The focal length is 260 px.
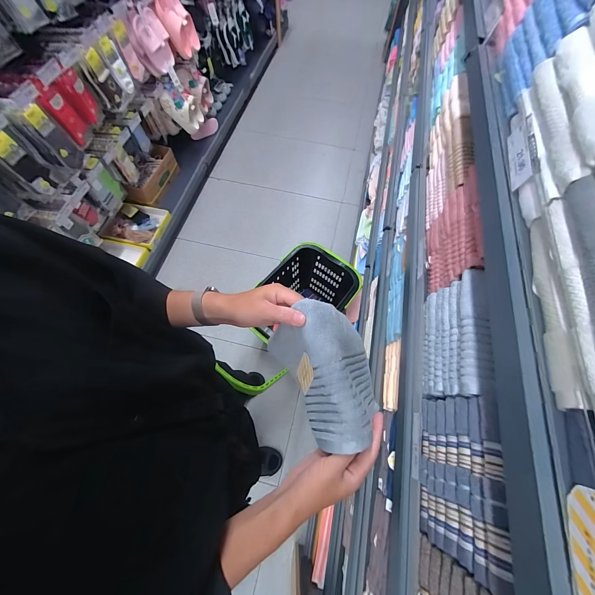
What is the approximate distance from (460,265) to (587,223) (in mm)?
223

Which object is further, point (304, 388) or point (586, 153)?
point (304, 388)

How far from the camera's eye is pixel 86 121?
109.2 centimetres

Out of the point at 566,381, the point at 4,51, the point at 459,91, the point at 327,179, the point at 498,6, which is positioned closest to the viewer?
the point at 566,381

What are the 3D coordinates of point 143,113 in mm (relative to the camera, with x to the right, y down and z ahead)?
(-777, -931, 1316)

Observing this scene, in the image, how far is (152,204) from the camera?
1.613 metres

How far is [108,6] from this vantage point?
109.7 cm

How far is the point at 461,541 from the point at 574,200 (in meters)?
0.397

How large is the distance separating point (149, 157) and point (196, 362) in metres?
1.737

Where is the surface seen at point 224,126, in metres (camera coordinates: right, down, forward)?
(-0.595, -1.391, 2.120)

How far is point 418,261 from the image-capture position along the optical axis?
0.618 meters

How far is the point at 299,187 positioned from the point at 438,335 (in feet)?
6.686

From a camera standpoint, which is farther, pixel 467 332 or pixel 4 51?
pixel 4 51

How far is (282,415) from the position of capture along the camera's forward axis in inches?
51.58

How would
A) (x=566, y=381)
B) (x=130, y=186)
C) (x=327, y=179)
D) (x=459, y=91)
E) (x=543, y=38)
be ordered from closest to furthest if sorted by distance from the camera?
(x=566, y=381) < (x=543, y=38) < (x=459, y=91) < (x=130, y=186) < (x=327, y=179)

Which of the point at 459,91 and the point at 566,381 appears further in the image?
the point at 459,91

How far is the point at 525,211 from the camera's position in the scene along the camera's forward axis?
32.0cm

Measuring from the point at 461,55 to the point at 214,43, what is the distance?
192.1 cm

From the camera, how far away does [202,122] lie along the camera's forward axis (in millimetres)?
1771

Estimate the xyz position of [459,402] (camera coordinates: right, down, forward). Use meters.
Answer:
(0.233, 0.152, 0.375)

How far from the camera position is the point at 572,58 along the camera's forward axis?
0.951ft

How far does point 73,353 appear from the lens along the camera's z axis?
23.4 centimetres

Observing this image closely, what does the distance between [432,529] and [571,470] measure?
250 mm
